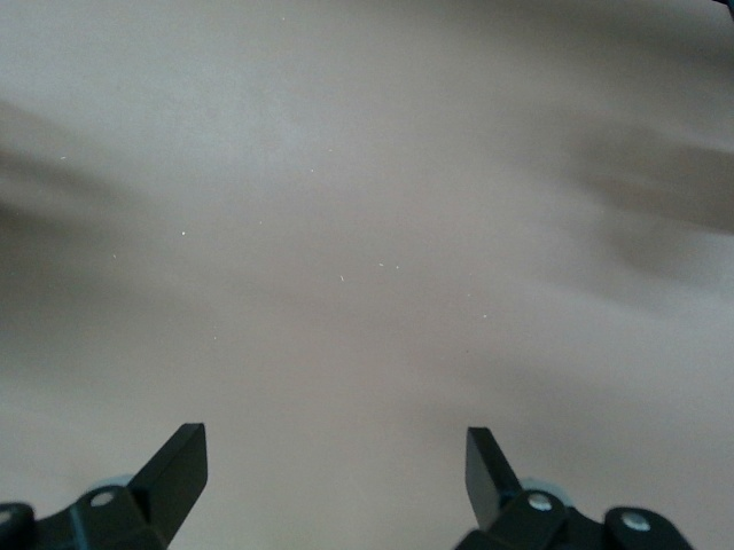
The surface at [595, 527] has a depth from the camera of 0.102 meters.
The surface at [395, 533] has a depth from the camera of 0.631 meters.
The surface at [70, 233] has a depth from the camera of 0.599 meters.
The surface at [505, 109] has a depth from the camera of 0.547 meters.
